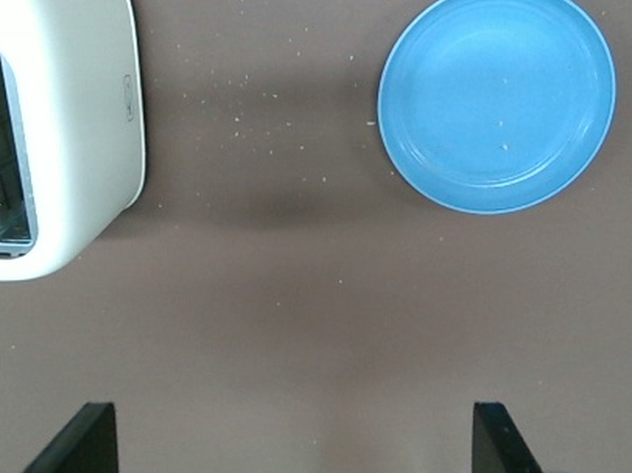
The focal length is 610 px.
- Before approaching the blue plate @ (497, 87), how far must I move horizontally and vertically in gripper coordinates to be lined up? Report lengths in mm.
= 149 to the right and 116 up
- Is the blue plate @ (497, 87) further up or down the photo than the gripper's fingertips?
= up
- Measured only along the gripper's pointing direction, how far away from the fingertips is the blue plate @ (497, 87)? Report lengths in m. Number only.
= 0.37
